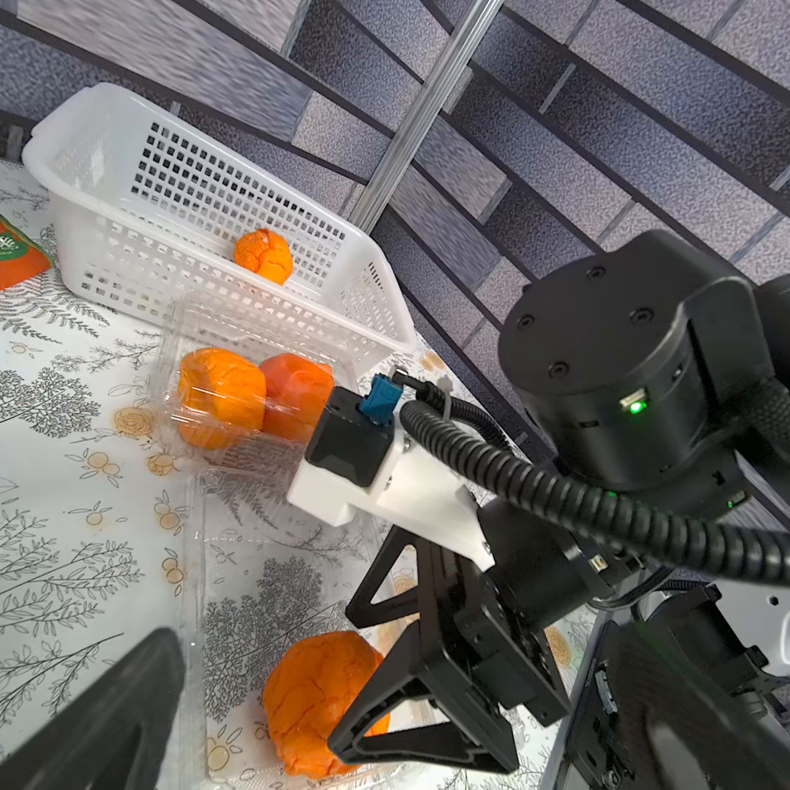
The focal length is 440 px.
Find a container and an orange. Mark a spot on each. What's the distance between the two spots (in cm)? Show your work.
Container: at (158, 199), depth ≈ 52.2 cm
Orange: at (220, 380), depth ≈ 33.0 cm
Gap in the image plane ≈ 25.2 cm
Depth gap = 52.2 − 33.0 = 19.2 cm
Straight-line distance = √(gap in the image plane² + depth gap²) = √(25.2² + 19.2²) = 31.7 cm
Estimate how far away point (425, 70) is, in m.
0.785
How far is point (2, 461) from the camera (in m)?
0.262
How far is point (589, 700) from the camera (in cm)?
40.6
